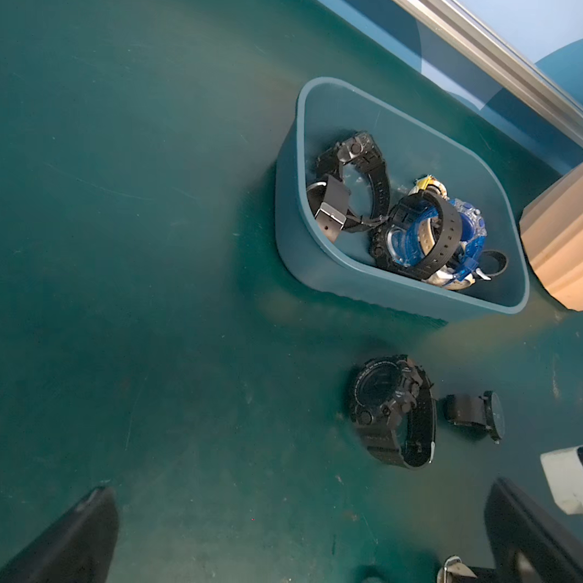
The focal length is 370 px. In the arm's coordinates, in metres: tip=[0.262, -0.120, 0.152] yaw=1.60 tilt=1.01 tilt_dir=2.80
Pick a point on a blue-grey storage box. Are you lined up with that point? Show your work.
Blue-grey storage box: at (337, 109)
Going straight down, the gripper lands at: (174, 465)
Gap right in the picture ≈ 0.084 m
Gap up in the picture ≈ 0.246 m
Picture right, in the arm's axes = (cos(yaw), sin(yaw)) = (cos(1.60), sin(1.60)) = (-0.029, 1.000)
Picture up, in the arm's axes = (-sin(yaw), cos(yaw)) = (-1.000, -0.029)
Move = gap right × picture right + gap up × picture up = 0.084 × (-0.029, 1.000) + 0.246 × (-1.000, -0.029) = (-0.248, 0.077) m
Target = tip + move = (0.262, -0.120) + (-0.248, 0.077) = (0.014, -0.043) m
Length of the move = √((-0.248)² + 0.077²) = 0.260 m
Lined up (within 0.02 m)? 0.260 ≥ 0.02, so no
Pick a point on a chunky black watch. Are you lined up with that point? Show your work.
Chunky black watch: at (389, 394)
Going straight down, the gripper lands at: (174, 465)
Gap right in the picture ≈ 0.123 m
Gap up in the picture ≈ 0.038 m
Picture right, in the arm's axes = (cos(yaw), sin(yaw)) = (cos(1.60), sin(1.60)) = (-0.029, 1.000)
Picture up, in the arm's axes = (-sin(yaw), cos(yaw)) = (-1.000, -0.029)
Move = gap right × picture right + gap up × picture up = 0.123 × (-0.029, 1.000) + 0.038 × (-1.000, -0.029) = (-0.042, 0.122) m
Target = tip + move = (0.262, -0.120) + (-0.042, 0.122) = (0.220, 0.002) m
Length of the move = √((-0.042)² + 0.122²) = 0.129 m
Lined up (within 0.02 m)? 0.129 ≥ 0.02, so no
